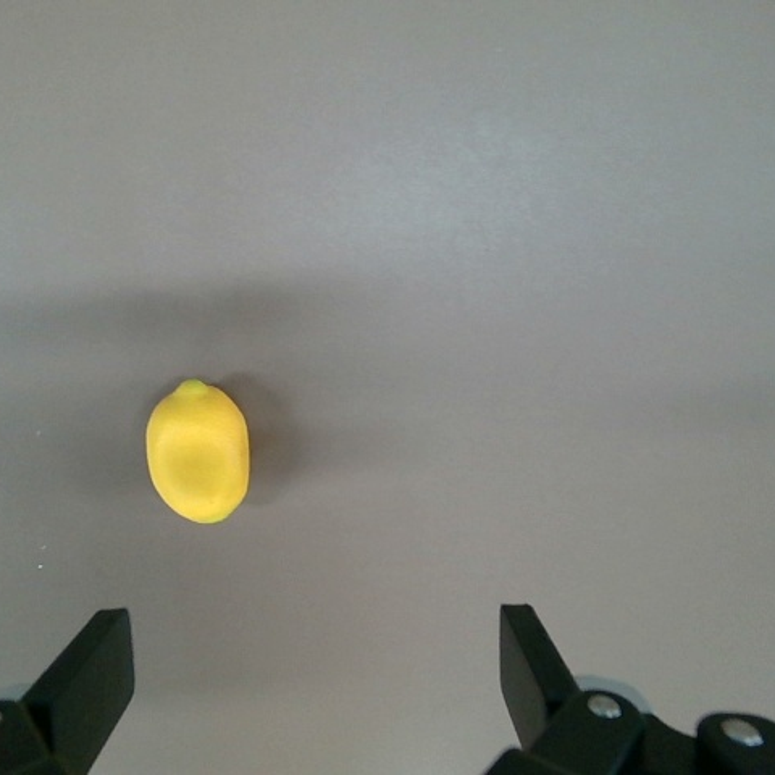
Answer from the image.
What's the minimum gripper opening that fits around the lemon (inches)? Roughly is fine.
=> 2 inches
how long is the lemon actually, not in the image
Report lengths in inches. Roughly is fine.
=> 3 inches
